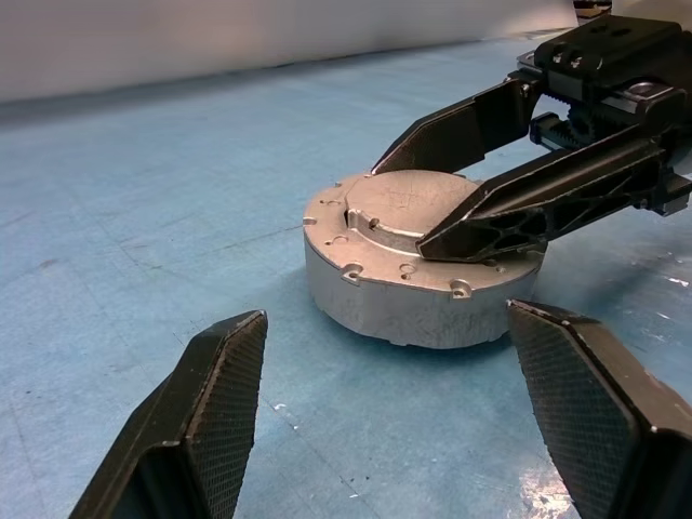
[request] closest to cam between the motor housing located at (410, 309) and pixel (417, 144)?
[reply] The motor housing located at (410, 309) is nearer the lens.
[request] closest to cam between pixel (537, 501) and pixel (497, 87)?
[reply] Pixel (537, 501) is nearer the lens.
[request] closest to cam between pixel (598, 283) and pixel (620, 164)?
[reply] Pixel (620, 164) is nearer the lens.
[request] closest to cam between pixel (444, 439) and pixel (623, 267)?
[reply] Pixel (444, 439) is nearer the lens.
